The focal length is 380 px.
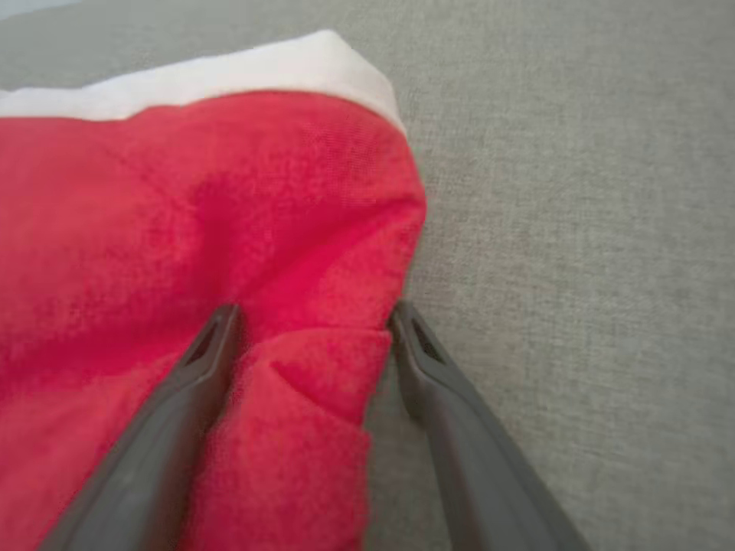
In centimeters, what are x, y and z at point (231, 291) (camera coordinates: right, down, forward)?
(-4.0, 0.5, 10.7)

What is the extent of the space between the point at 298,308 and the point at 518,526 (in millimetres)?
68

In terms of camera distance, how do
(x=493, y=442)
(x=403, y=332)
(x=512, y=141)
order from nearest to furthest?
(x=493, y=442)
(x=403, y=332)
(x=512, y=141)

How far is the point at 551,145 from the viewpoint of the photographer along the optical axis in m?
0.126

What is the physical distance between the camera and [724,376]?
0.087m

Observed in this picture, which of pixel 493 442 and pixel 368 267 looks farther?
pixel 368 267

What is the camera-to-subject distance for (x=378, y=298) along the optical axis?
0.100 meters

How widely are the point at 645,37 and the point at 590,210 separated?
0.086m

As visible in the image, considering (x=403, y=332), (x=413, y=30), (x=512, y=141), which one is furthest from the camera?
(x=413, y=30)

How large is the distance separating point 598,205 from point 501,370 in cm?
5.6

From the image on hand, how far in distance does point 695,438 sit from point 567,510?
0.032 metres

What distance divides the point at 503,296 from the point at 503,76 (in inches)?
3.60

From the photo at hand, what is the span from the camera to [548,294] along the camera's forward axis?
0.102 metres

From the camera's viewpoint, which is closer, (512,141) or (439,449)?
(439,449)

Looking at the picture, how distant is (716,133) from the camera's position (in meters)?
0.119

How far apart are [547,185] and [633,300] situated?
0.041 meters

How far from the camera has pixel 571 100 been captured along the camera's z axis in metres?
0.135

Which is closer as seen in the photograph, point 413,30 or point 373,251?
point 373,251

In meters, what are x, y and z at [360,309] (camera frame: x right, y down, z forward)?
(-0.002, 0.009, 0.097)

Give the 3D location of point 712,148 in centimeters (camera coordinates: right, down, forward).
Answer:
(9.9, -3.7, 11.7)

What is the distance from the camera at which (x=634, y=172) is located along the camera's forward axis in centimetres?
11.6

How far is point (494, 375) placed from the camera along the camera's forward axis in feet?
0.306

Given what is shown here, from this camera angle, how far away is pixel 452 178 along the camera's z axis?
0.125m
